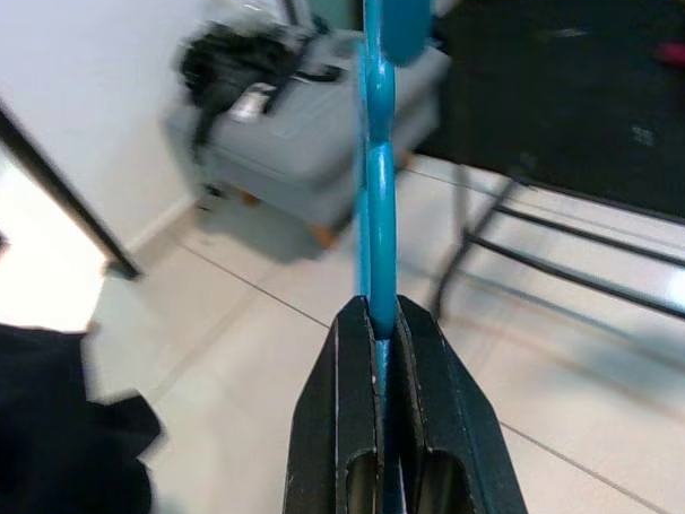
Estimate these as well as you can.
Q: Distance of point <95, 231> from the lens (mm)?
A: Approximately 1119 millimeters
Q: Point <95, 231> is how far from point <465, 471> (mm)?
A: Approximately 1232 millimeters
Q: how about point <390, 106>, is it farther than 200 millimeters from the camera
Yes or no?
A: No
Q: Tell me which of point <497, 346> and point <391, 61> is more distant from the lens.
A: Point <497, 346>
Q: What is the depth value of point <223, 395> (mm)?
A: Approximately 933 millimeters
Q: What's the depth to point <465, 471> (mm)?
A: Approximately 63 millimeters
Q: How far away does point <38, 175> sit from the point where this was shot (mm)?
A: Approximately 1002 millimeters
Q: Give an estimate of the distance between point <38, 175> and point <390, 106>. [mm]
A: Approximately 1144 millimeters
